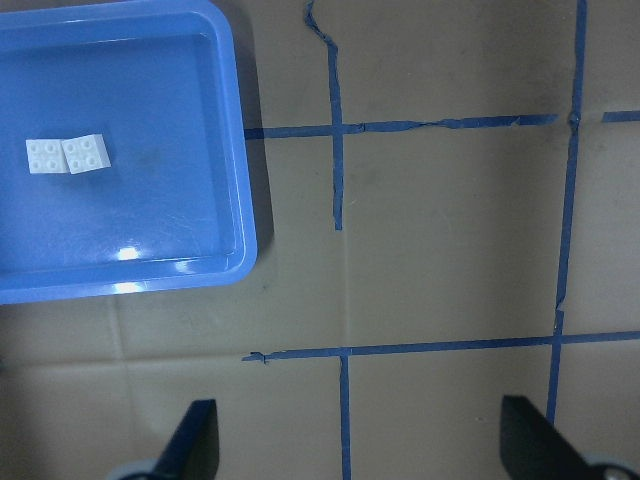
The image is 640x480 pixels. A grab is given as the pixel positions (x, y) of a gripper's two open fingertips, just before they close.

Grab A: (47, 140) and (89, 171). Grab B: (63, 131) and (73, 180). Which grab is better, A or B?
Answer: B

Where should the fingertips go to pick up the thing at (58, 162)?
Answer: [[65, 127], [77, 183]]

